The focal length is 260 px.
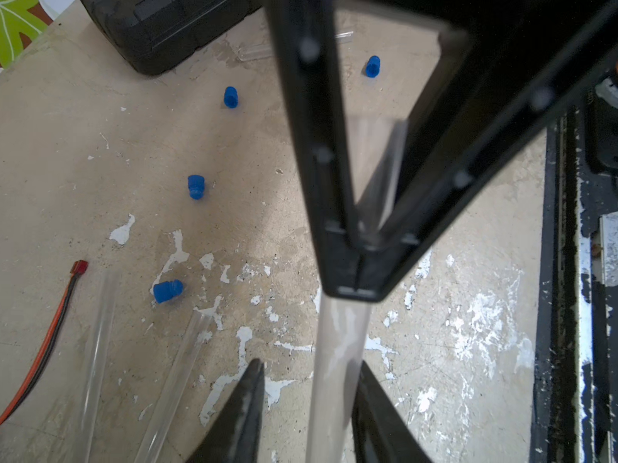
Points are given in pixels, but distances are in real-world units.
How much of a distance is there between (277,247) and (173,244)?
0.339 ft

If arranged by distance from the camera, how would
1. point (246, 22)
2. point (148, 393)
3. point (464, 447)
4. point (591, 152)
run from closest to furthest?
point (464, 447)
point (148, 393)
point (591, 152)
point (246, 22)

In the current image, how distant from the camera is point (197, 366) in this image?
0.21 m

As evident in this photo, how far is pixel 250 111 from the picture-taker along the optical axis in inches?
12.08

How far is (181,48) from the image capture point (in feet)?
1.08

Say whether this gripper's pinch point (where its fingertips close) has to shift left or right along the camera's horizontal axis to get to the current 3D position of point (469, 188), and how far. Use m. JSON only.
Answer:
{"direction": "right", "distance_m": 0.030}

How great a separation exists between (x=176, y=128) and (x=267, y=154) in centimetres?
11.9

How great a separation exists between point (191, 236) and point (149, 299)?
6.4 cm

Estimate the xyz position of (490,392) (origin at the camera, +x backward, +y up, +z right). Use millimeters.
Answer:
(-195, -112, 134)

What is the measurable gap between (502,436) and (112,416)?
0.956 feet

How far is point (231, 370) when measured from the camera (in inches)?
8.30

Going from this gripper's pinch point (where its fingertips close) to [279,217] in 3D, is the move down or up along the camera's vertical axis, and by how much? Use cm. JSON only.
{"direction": "up", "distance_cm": 6.2}

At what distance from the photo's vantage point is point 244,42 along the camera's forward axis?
35.2 centimetres

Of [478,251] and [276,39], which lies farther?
[478,251]

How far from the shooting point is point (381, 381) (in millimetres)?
202

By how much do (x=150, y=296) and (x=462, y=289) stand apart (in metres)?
0.27

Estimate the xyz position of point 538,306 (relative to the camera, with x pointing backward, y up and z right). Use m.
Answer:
(-0.215, -0.057, 0.187)

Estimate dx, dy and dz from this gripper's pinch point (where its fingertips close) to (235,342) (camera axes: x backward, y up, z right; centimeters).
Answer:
(-12.2, -3.7, -6.1)

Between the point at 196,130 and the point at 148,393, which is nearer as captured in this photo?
the point at 148,393

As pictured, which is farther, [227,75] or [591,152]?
[227,75]

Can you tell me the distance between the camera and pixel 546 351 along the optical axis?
8.14 inches

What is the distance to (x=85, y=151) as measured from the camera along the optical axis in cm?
30.2

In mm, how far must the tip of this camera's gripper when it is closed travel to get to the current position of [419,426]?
150

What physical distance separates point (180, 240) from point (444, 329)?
0.25 m

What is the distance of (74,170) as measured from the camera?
0.29m

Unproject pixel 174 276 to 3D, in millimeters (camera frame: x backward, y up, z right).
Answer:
(-242, -39, -125)

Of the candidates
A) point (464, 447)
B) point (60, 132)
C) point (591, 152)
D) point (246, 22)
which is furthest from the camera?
point (246, 22)
